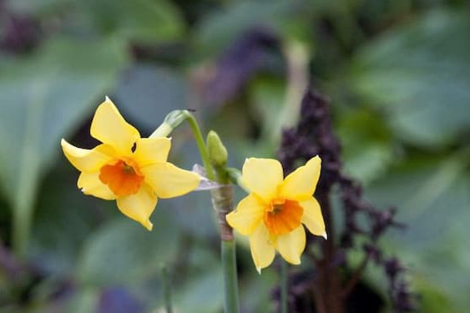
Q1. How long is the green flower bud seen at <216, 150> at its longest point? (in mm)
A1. 12 mm

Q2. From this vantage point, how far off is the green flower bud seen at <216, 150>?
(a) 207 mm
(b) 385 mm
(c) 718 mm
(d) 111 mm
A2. b

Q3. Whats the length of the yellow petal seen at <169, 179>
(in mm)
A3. 19 mm

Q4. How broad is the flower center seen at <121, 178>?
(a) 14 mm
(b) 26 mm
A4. a

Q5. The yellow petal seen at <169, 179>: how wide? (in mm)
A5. 11 mm

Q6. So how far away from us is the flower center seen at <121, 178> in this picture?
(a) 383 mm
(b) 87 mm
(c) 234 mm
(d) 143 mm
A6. a

